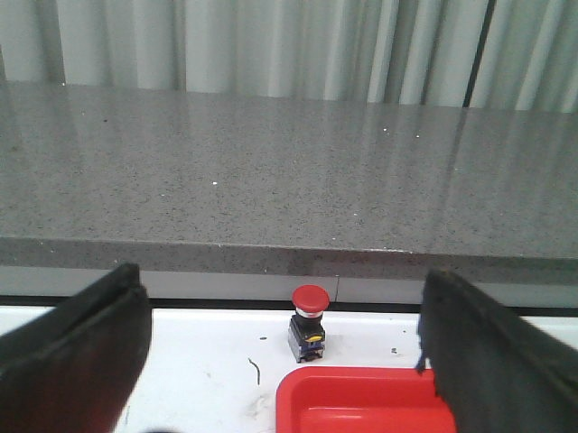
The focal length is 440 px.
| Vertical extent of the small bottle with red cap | 74 millimeters |
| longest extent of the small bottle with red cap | 79 millimeters |
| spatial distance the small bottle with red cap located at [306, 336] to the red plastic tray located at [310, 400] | 60 millimeters |
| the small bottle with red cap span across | 34 millimeters |
